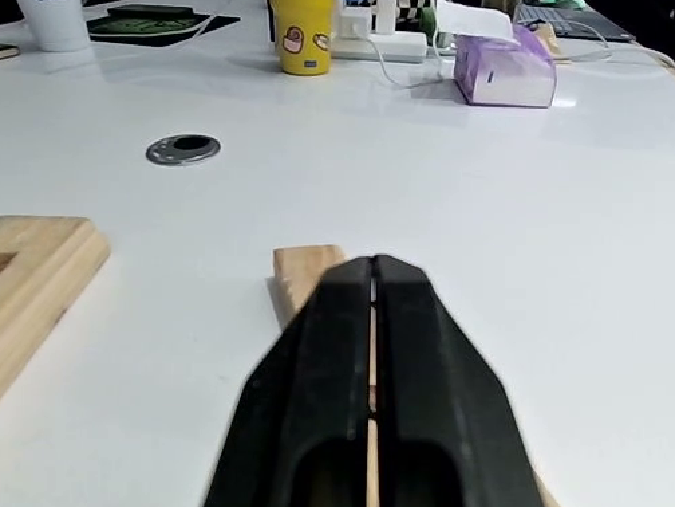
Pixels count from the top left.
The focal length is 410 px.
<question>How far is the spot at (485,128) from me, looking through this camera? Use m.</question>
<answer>0.408 meters</answer>
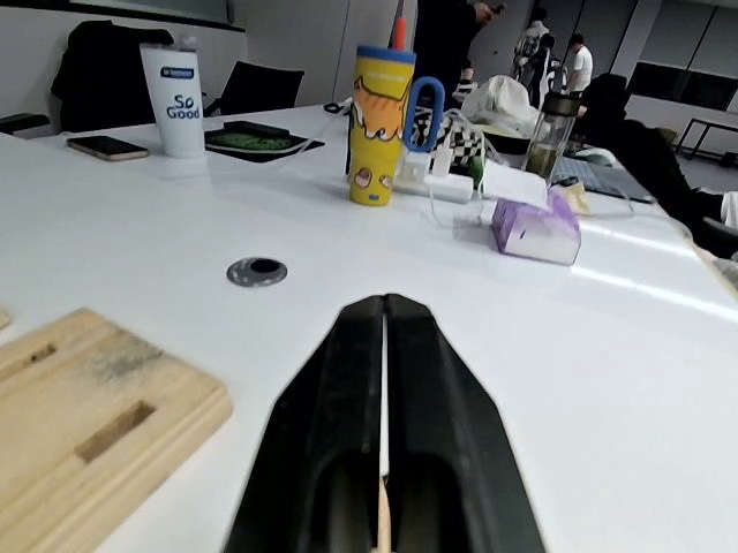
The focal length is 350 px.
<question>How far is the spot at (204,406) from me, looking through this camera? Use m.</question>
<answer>0.194 meters</answer>
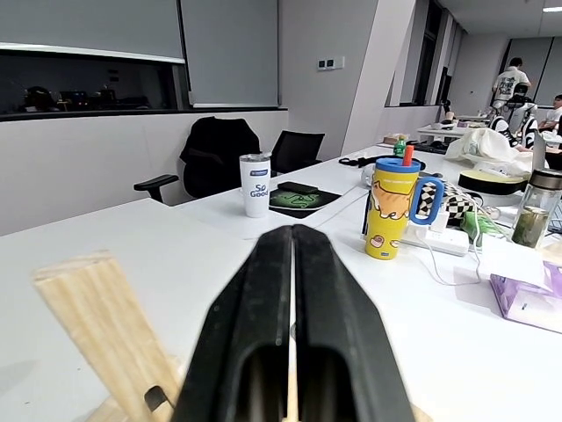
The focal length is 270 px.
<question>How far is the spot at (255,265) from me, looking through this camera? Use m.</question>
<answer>0.072 meters</answer>
